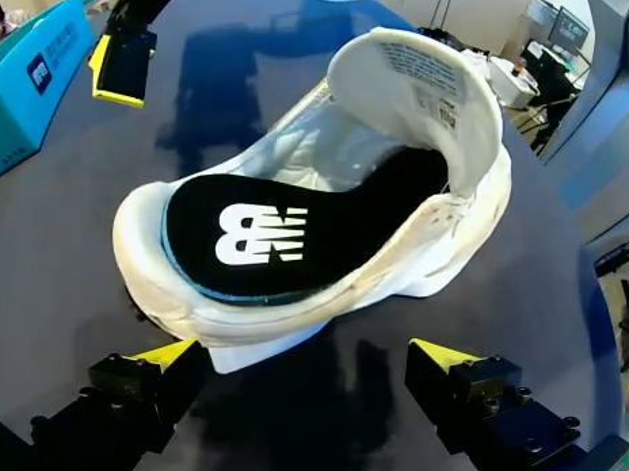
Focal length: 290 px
> I'd like the distance from the camera to pixel (124, 260).
Looks like 3.2 in.
> Between the sneaker at pixel (418, 108) and the insole at pixel (269, 229), how far is it?
The distance is about 3.4 in.
> Which is the more distant of pixel (320, 11) and the insole at pixel (269, 229)?
Pixel (320, 11), it's more distant.
> What distance separates the sneaker at pixel (418, 108) from the camera?
Roughly 4.4 in.
